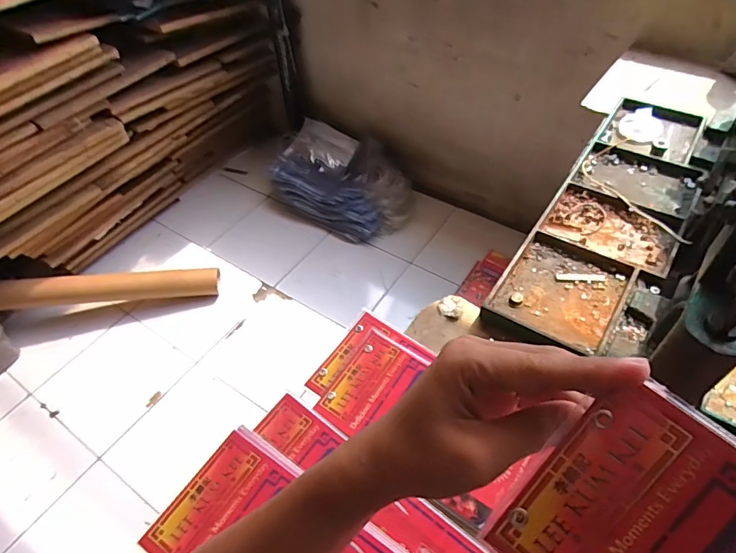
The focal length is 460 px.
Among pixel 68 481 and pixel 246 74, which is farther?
pixel 246 74

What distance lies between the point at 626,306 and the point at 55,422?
151.8 centimetres

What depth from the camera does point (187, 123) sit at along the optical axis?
67.54 inches

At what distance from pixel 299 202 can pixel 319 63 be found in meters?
0.504

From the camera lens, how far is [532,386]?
20.7 centimetres

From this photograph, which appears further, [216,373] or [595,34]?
[216,373]

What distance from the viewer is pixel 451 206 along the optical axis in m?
1.753

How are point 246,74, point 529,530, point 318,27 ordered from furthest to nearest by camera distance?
point 246,74, point 318,27, point 529,530

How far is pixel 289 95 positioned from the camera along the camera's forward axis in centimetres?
188.0

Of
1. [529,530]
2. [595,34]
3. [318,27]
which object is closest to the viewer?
[529,530]

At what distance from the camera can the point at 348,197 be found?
1.661 metres

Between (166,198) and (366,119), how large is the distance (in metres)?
0.865

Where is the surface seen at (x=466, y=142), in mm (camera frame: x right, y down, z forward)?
(340, -457, 1566)

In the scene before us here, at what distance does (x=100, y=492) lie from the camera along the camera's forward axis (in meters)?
1.230

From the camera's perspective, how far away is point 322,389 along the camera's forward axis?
0.490m

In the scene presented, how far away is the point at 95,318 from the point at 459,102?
1404 mm

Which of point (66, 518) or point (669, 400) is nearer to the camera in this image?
point (669, 400)

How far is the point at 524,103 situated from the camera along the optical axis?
4.375 ft

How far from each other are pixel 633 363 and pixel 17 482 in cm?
154.9

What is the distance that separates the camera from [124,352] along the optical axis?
1.484m

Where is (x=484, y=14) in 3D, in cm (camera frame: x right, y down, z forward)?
(31.7, -70.6, 123.5)

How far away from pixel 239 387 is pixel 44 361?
677mm

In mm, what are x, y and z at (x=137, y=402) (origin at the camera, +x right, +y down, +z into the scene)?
(-650, 357, 1350)
